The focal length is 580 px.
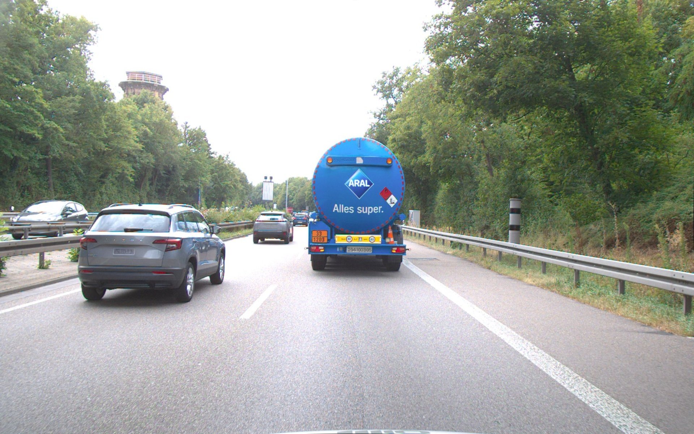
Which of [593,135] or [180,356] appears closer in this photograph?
[180,356]

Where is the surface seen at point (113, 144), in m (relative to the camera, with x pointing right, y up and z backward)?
(-23.16, 6.38, -56.56)

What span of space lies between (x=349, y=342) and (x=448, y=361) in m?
1.37

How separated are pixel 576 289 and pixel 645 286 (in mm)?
1367

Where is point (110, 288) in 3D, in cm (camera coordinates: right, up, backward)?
(-338, -100, -812)

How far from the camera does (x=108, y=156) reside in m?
58.0

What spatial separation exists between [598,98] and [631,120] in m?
1.22

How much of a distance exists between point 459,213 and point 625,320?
29654 millimetres

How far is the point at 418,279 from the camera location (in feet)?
46.7

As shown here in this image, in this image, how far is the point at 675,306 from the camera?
9.13 metres

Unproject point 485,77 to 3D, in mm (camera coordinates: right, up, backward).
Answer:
(4429, 4315, -19523)

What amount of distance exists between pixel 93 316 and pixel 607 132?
54.5ft

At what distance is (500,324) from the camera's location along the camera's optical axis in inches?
329

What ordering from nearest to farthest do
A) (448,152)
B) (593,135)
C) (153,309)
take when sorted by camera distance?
(153,309)
(593,135)
(448,152)

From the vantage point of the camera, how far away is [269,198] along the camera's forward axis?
69.8 metres

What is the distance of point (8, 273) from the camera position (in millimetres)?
12635

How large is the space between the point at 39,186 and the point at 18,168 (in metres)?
4.22

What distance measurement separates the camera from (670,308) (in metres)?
9.10

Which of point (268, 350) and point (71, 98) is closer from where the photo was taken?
point (268, 350)

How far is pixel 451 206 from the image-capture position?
139 ft

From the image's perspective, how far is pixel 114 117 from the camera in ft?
186

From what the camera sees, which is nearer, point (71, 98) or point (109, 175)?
point (71, 98)

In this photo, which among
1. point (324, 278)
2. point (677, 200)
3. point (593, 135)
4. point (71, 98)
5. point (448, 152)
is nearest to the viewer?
point (324, 278)
